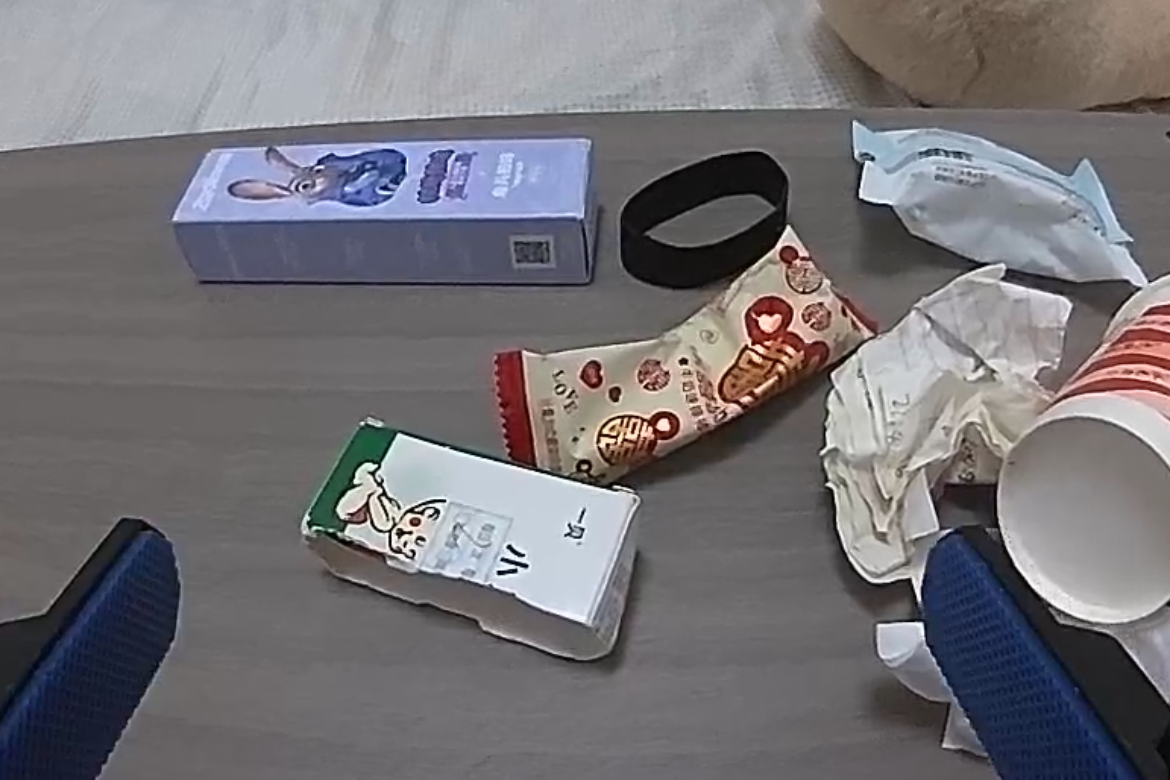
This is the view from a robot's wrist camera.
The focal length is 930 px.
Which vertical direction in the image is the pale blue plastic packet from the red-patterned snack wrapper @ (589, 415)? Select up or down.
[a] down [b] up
b

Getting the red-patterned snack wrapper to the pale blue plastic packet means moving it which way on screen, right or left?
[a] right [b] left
a

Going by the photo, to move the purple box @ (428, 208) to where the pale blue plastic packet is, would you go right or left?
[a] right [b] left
a

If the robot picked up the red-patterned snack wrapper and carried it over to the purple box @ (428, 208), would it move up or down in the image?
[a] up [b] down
a

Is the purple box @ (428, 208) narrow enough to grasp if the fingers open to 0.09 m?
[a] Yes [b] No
a

